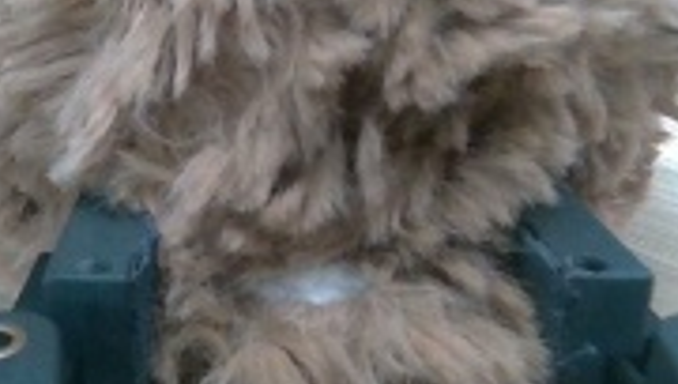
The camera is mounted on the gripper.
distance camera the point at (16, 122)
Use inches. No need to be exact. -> The range from the camera to the point at (16, 122) is 3 inches.
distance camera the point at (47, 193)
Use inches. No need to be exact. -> The range from the camera to the point at (47, 193) is 3 inches.
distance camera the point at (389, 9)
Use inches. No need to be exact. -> The range from the camera to the point at (389, 9) is 3 inches.
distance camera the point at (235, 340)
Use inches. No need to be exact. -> The range from the camera to the point at (235, 340) is 3 inches.
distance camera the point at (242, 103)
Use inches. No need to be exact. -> The range from the camera to the point at (242, 103) is 3 inches.
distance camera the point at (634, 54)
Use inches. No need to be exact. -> The range from the camera to the point at (634, 54) is 3 inches.
